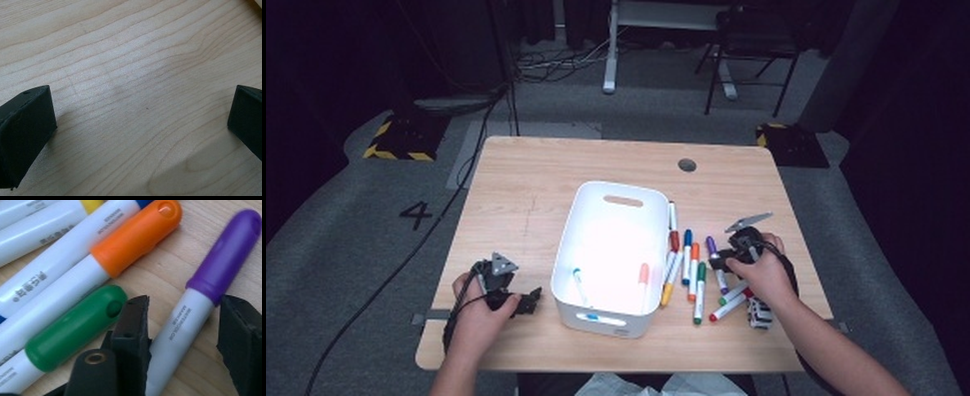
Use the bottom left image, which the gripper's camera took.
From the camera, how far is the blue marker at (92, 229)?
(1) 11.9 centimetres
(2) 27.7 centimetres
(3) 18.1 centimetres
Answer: 1
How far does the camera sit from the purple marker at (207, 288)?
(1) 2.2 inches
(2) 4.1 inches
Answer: 2
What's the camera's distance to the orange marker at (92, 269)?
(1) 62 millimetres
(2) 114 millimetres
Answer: 2
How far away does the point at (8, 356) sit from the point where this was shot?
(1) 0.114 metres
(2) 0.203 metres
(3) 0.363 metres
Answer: 1
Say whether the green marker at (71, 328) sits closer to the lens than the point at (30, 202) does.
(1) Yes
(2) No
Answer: 1
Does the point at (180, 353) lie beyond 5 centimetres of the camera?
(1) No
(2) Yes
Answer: 2
